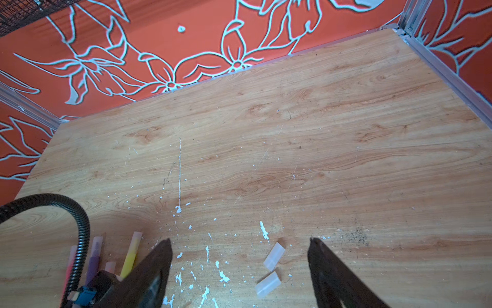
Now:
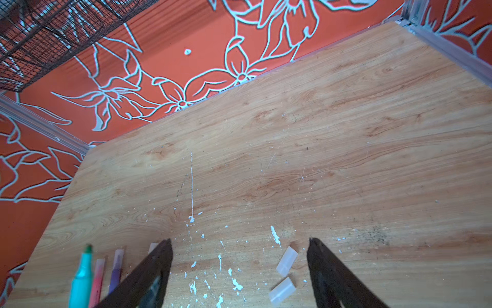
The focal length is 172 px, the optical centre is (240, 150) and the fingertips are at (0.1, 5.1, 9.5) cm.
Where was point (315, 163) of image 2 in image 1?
[306, 163]
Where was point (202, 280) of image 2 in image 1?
[188, 271]
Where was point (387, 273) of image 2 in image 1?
[365, 271]
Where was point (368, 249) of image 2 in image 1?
[350, 248]
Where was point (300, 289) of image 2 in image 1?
[285, 283]
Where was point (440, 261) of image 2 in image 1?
[410, 262]
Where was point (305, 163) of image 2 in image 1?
[297, 162]
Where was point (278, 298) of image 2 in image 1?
[264, 291]
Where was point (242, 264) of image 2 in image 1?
[229, 257]
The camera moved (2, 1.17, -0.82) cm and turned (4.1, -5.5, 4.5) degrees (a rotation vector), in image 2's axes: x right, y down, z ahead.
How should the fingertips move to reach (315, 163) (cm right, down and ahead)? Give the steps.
In image 1: (306, 163)
Lens distortion: small
Corrected for the turn = (306, 163) rotated by (-4.1, 5.5, -4.5) degrees = (328, 170)
Shift in x = 328 - 315 = 13 px
Pixels from centre = 328 - 240 = 88 px
Depth = (focal length × move right - pixels from centre × move ahead) / shift = (172 × 2 - 88 × (-0.82)) / 13 = (344 - (-72.16)) / 13 = 416.16 / 13 = 32.0 cm
Right of the camera ≈ 13.8 cm
Down from the camera ≈ 2.3 cm
From the fingertips = (right, down, depth) - fingertips = (13.8, 2.3, 32.0) - (0.1, 5.1, 9.5) = (13.7, -2.8, 22.5) cm
Between the fingers? no
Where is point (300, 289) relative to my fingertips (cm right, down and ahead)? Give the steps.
In image 1: (285, 283)
Lens distortion: small, but non-square pixels can throw off triangulation
Depth ≈ 23.4 cm
Right of the camera ≈ 8.1 cm
Down from the camera ≈ 17.6 cm
From the fingertips = (right, down, depth) - fingertips = (8.1, 17.6, 23.4) - (0.1, 5.1, 9.5) = (8.0, 12.5, 13.9) cm
Between the fingers? no
